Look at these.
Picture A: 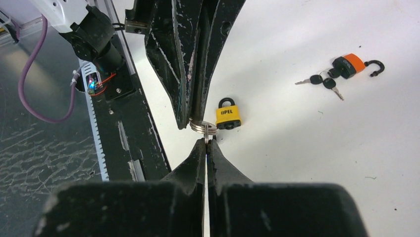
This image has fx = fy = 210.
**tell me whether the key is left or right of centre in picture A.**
right

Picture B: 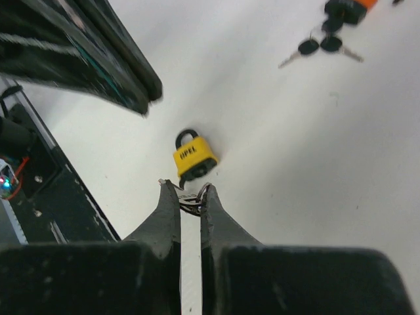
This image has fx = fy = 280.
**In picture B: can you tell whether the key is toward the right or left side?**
right

